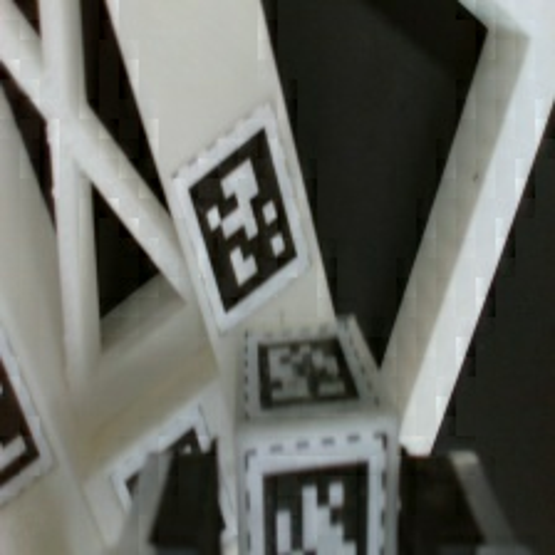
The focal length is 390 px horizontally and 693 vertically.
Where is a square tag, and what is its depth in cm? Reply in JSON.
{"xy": [241, 221], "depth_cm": 9.4}
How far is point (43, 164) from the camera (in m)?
0.173
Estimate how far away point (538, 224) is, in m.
0.220
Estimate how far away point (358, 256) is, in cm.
20.9
